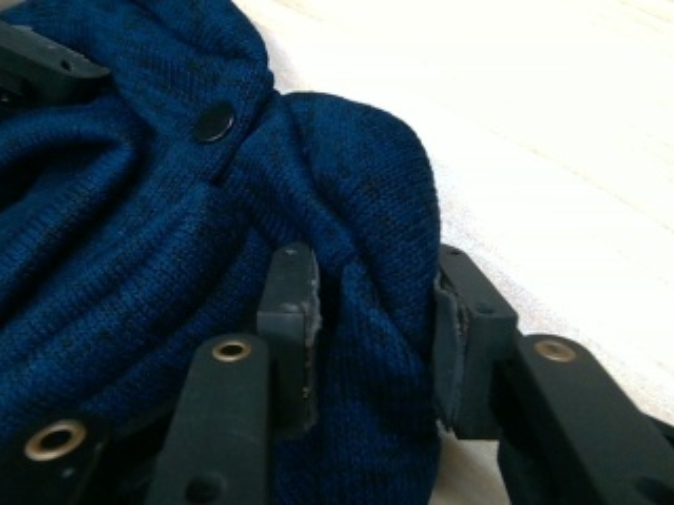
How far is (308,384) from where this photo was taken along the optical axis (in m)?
0.073

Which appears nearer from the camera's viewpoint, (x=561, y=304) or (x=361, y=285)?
(x=361, y=285)

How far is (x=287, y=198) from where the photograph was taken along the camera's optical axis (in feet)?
0.301

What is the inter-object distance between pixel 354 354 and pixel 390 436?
16 millimetres

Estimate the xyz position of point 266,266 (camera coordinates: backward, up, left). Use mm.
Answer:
(-95, -3, 15)

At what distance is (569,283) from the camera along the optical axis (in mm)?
112

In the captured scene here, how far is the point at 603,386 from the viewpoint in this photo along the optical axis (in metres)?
0.062

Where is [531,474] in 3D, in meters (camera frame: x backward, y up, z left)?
(-0.063, -0.030, -0.027)

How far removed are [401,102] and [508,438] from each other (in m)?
0.097

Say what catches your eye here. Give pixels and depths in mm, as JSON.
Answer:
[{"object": "snap", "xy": [215, 118], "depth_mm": 100}]

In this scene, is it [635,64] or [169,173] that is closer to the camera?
[169,173]

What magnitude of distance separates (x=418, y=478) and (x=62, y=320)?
0.072m

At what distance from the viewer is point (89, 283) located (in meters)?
0.086

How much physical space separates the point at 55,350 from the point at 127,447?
32 millimetres

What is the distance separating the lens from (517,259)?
0.378 ft

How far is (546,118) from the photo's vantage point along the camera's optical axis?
4.96 inches

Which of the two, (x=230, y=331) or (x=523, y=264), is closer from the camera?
(x=230, y=331)

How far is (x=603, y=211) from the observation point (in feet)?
0.381
